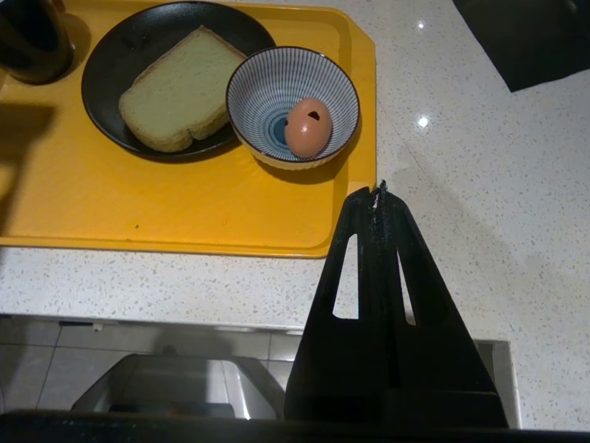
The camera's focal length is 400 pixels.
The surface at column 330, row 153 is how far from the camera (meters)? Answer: 0.334 metres
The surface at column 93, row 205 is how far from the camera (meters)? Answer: 0.395 metres
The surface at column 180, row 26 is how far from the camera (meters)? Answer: 0.453 metres
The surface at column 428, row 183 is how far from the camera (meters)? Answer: 0.394 metres
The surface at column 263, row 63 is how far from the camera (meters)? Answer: 0.353 metres
